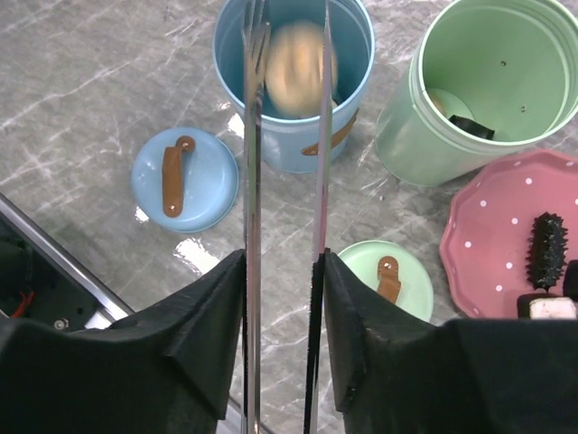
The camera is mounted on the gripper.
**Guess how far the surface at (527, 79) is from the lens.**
~10.6 inches

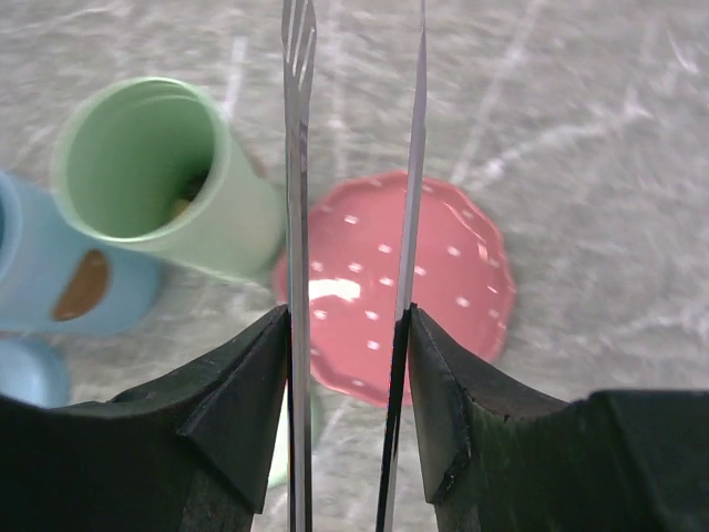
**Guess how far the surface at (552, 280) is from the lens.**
~14.7 inches

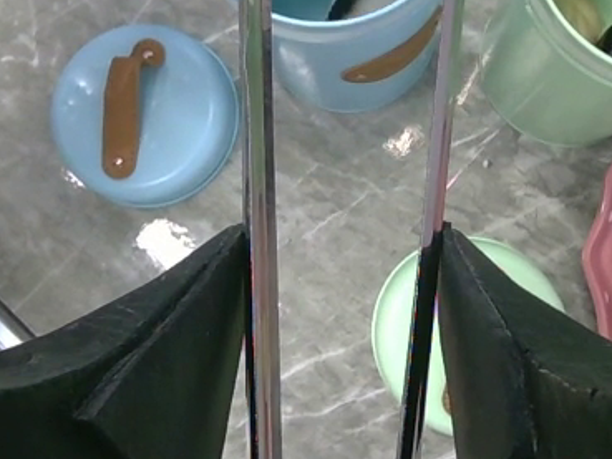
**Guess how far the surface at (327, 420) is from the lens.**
~15.2 inches

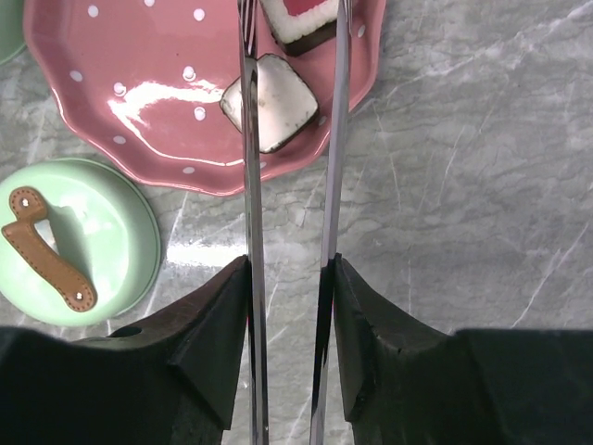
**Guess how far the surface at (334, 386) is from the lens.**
~9.8 inches

